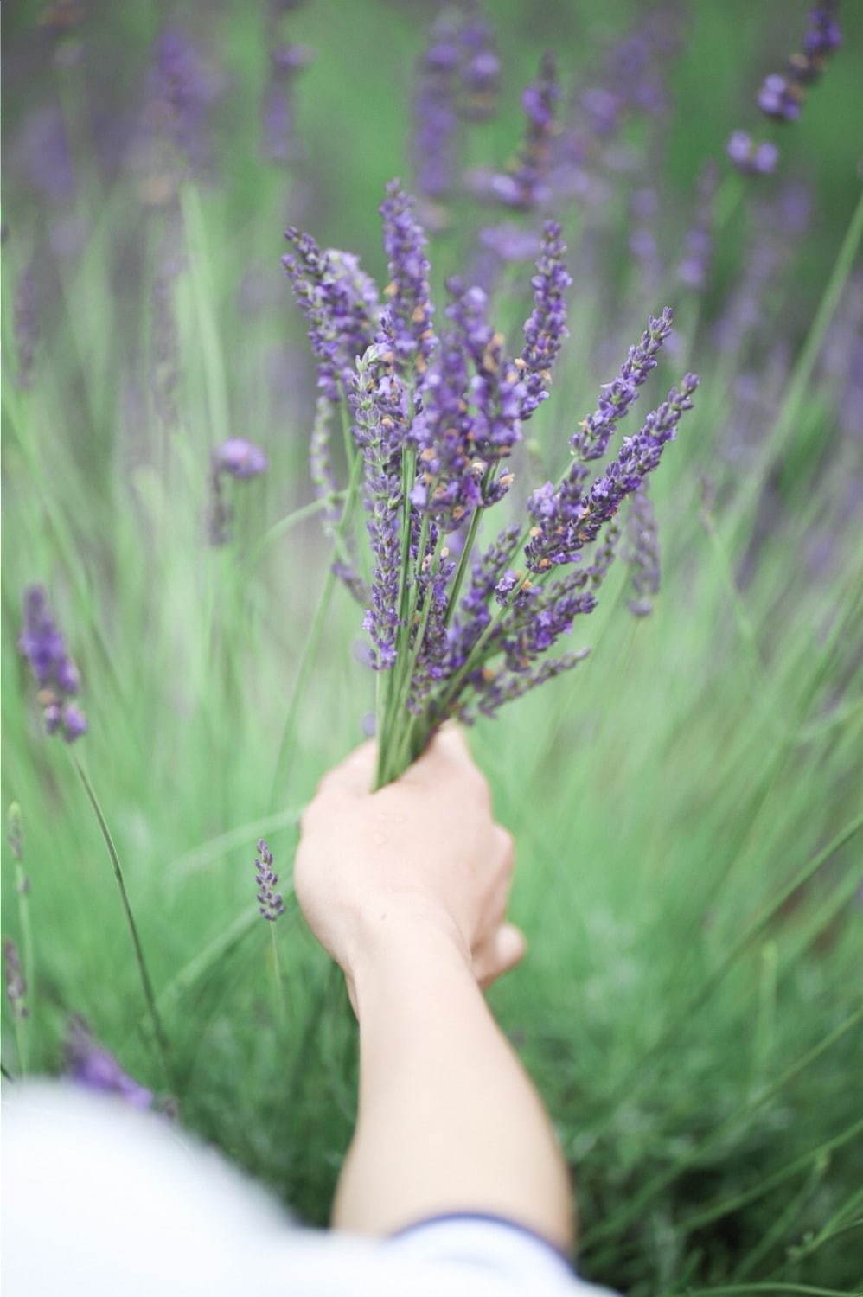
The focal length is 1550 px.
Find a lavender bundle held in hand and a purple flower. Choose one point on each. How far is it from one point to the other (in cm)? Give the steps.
Lavender bundle held in hand: pixel (465, 472), depth ≈ 58.7 cm
Purple flower: pixel (380, 487), depth ≈ 60.1 cm
Offset across the image ≈ 3.3 cm
Depth offset = 60.1 - 58.7 = 1.4 cm
Total distance = sqrt(offset across the image^2 + depth offset^2) = sqrt(3.3^2 + 1.4^2) = 3.6 cm
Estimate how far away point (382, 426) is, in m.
0.593
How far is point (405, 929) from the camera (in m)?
0.595
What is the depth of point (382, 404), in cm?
59.2
